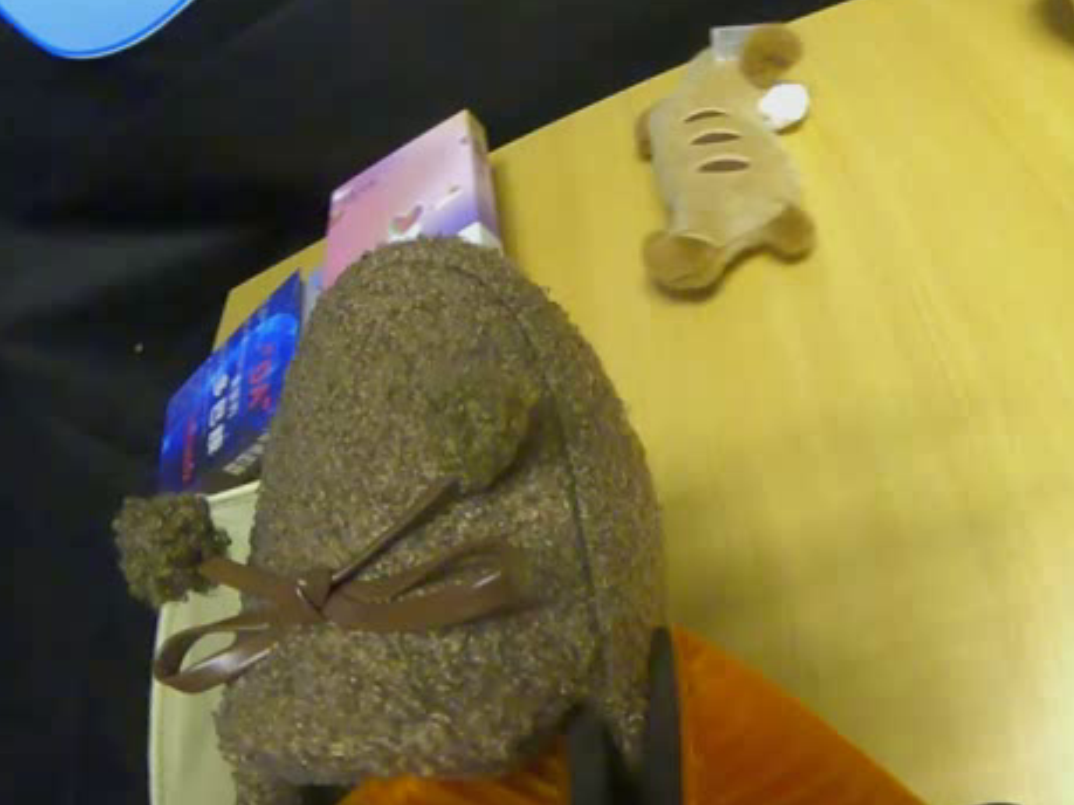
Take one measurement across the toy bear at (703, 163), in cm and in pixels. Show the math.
True size ≈ 10.0 cm
Endpoints: (650, 168), (790, 156)
Size in pixels = sqrt((790 - 650)^2 + (168 - 156)^2) = 141 px
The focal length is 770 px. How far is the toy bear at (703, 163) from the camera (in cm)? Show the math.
Depth = focal length * true size / size in pixels = 770 * 10.0 / 141 = 54.6 cm
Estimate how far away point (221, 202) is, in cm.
81.0
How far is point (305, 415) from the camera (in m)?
0.141
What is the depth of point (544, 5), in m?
0.689
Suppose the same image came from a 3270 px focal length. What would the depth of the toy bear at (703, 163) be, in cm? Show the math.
Depth = focal length * true size / size in pixels = 3270 * 10.0 / 141 = 231.9 cm
